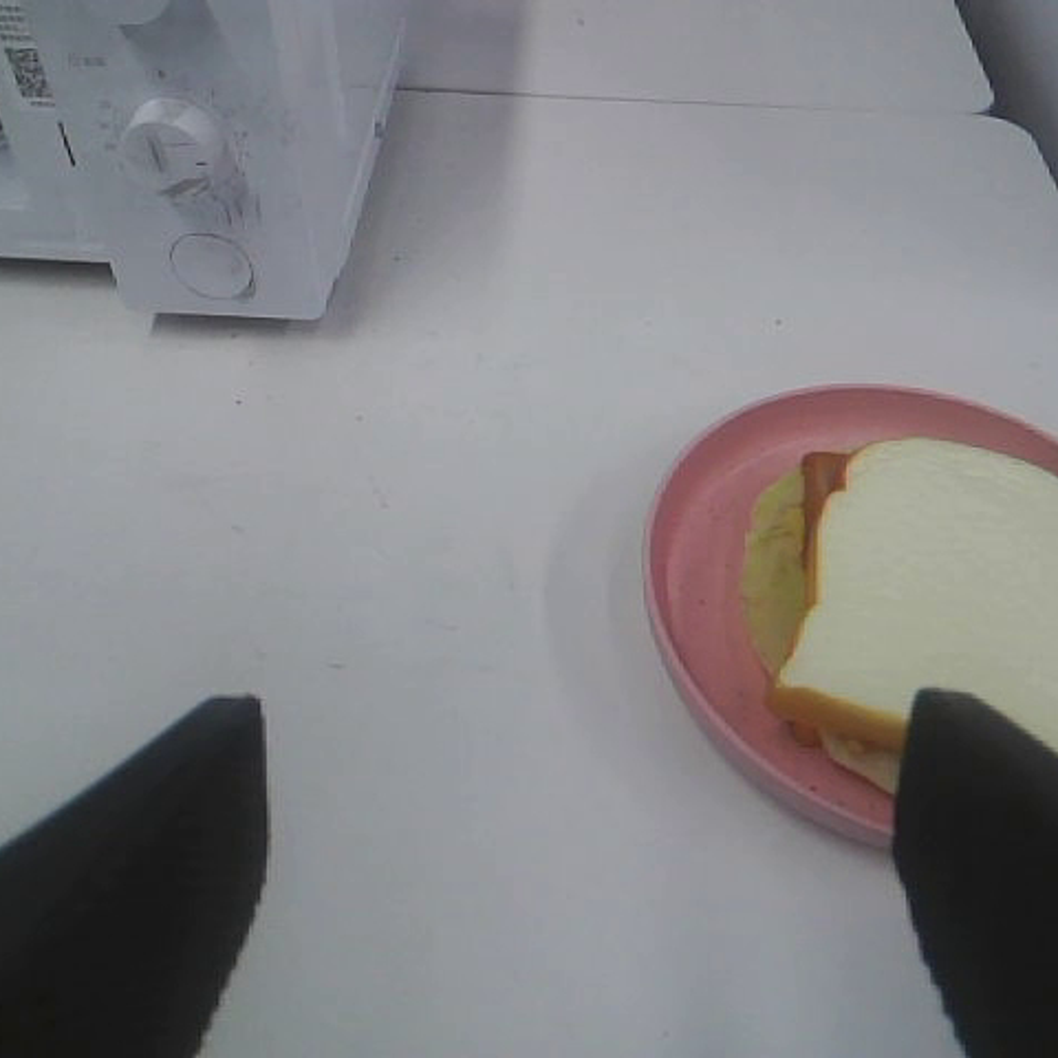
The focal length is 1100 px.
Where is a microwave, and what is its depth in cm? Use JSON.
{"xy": [175, 142], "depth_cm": 43.3}
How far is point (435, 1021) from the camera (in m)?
0.333
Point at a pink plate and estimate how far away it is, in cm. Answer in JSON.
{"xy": [699, 519], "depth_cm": 45.2}
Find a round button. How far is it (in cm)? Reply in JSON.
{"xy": [210, 263], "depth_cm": 49.6}
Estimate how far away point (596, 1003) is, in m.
0.337
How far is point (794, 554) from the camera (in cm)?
42.5
